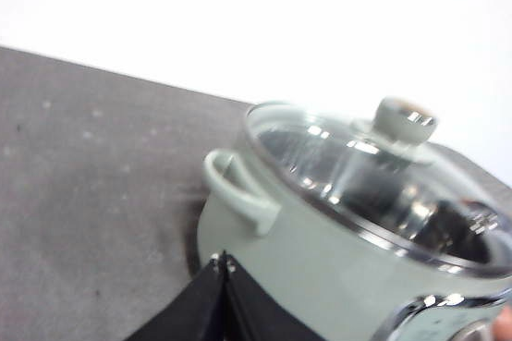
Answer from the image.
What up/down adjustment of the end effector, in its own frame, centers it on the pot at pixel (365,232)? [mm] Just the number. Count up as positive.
-43
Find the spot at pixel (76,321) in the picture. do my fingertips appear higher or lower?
higher
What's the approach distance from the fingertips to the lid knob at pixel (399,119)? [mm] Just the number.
197
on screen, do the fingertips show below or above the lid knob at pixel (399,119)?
below
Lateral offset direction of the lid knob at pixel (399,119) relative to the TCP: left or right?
right
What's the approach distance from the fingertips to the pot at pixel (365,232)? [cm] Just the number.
11.1
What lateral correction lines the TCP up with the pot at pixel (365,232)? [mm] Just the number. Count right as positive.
85
